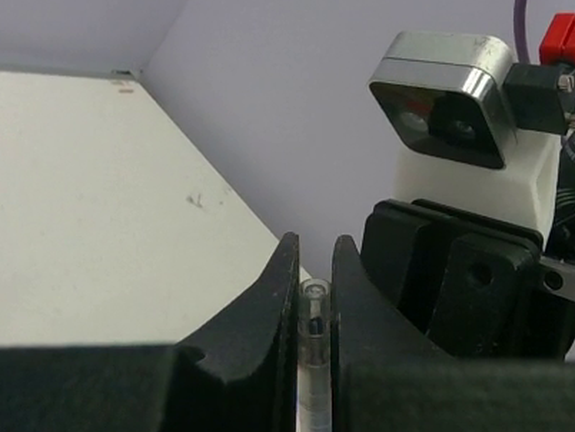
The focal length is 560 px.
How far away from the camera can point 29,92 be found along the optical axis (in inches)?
28.06

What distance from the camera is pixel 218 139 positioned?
92.8 centimetres

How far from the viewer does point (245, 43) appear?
0.880 m

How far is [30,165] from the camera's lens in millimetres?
624

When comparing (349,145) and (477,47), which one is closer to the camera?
(477,47)

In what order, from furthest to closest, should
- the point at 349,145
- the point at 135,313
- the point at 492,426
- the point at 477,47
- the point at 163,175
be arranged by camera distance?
the point at 349,145 > the point at 163,175 > the point at 135,313 > the point at 477,47 > the point at 492,426

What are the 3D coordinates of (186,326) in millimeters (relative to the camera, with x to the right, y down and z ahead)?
(-16, 18, 93)

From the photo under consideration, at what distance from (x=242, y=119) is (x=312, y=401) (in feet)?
2.669

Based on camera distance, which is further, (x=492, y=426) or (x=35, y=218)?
(x=35, y=218)

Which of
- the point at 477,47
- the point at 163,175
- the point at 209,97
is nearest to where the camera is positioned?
the point at 477,47

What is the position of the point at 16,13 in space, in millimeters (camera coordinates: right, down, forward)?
(-340, -256, 724)

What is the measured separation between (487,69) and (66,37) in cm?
78.0

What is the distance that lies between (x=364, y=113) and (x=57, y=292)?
1.524ft

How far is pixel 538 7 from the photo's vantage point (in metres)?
0.653

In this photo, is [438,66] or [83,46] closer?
[438,66]

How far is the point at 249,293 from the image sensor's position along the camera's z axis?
0.355ft

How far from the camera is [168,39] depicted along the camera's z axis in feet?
3.140

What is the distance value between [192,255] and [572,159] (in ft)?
1.716

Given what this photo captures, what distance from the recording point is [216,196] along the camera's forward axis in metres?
0.799

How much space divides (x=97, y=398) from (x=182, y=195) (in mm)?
720

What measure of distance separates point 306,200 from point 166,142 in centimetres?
22.3

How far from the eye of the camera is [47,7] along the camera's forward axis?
0.748 m

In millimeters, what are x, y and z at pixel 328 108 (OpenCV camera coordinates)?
(61, -160, 821)
